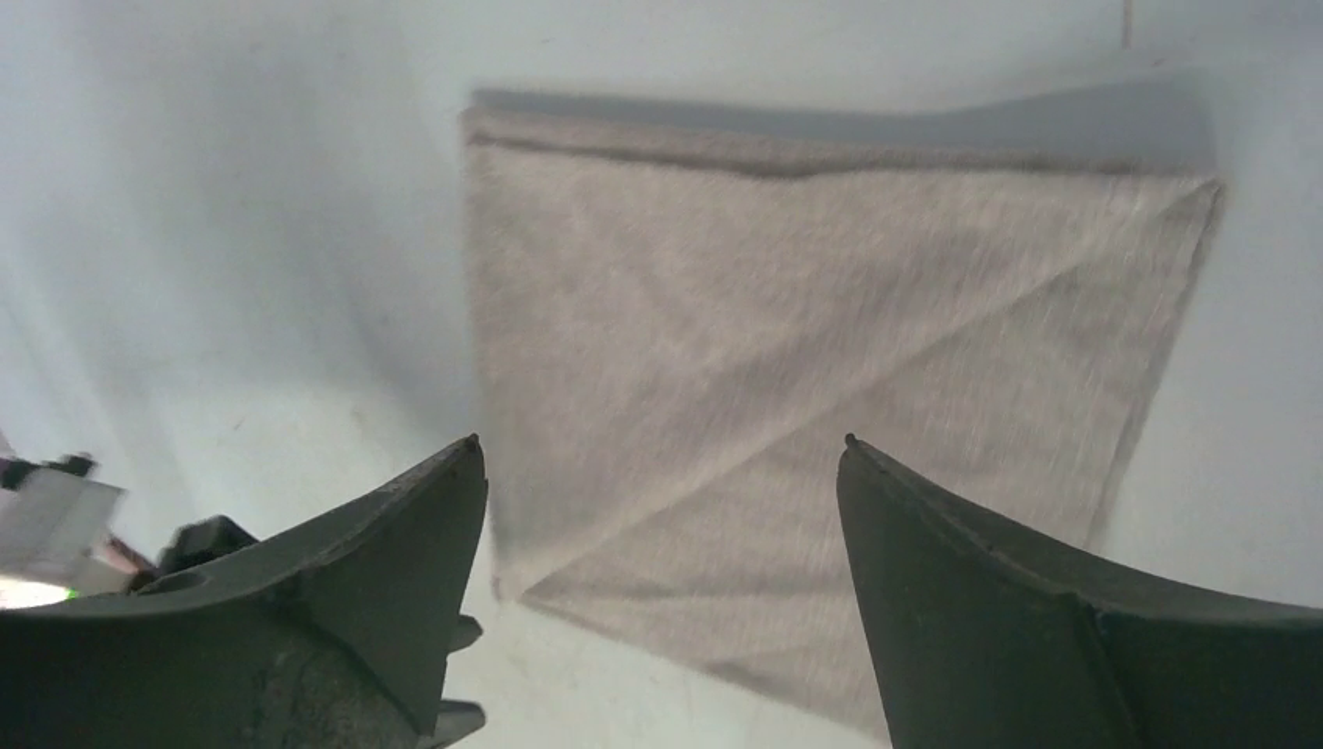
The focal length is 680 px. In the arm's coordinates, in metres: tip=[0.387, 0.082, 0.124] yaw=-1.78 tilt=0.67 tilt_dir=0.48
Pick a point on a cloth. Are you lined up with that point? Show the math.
Cloth: at (751, 295)
Going straight down, the gripper lands at: (798, 316)
Gap right in the picture ~ -0.018 m
Gap up in the picture ~ 0.005 m
Picture right, in the arm's axes = (cos(yaw), sin(yaw)) = (cos(-1.78), sin(-1.78)) = (-0.208, -0.978)
Picture up, in the arm's axes = (-sin(yaw), cos(yaw)) = (0.978, -0.208)
Move = gap right * picture right + gap up * picture up = -0.018 * (-0.208, -0.978) + 0.005 * (0.978, -0.208) = (0.009, 0.017) m
New position = tip + move = (0.387, 0.082) + (0.009, 0.017) = (0.396, 0.099) m
Distance to move = sqrt(0.009**2 + 0.017**2) = 0.019 m
Lined up (within 0.02 m)? 0.019 < 0.02, so yes
